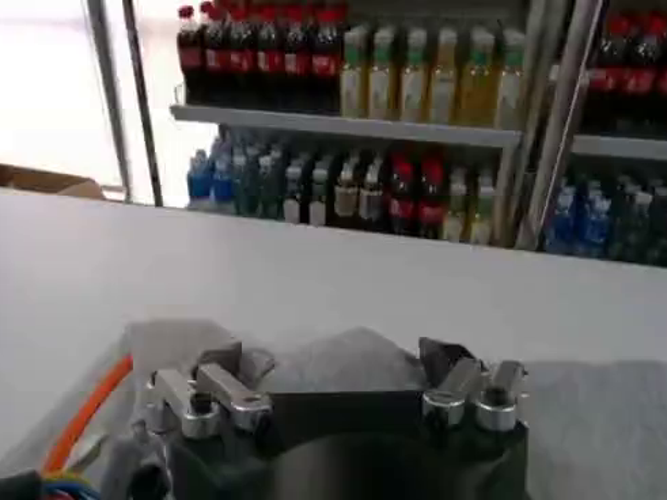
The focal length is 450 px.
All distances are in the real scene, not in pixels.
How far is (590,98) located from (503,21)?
0.43m

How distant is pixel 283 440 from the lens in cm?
13.0

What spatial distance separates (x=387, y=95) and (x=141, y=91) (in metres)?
0.61

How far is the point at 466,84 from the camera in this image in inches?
41.48

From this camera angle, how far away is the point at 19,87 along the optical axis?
2.07 metres

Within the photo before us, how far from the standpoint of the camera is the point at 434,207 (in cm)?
117.3

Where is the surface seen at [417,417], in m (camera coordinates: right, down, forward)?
(0.027, 0.053, 0.142)

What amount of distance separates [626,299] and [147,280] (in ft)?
1.13

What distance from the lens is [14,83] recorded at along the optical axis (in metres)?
2.07

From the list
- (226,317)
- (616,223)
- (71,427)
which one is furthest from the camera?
(616,223)

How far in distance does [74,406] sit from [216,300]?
108 millimetres

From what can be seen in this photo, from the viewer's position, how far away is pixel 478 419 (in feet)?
0.45

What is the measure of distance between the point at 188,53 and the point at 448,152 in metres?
0.75

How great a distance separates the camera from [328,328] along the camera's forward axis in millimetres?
285

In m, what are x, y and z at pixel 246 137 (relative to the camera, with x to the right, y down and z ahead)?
(-0.279, -0.357, 1.436)

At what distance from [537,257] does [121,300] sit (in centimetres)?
32.2

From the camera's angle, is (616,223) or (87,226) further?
(616,223)

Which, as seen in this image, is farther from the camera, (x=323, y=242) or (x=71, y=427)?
(x=323, y=242)

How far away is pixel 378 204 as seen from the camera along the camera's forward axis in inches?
47.31

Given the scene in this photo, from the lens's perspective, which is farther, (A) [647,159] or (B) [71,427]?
(A) [647,159]

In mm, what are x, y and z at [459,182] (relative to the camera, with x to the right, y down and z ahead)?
(328, -174, 1181)

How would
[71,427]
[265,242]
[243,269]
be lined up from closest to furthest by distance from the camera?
1. [71,427]
2. [243,269]
3. [265,242]

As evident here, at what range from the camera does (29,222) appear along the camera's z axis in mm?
402
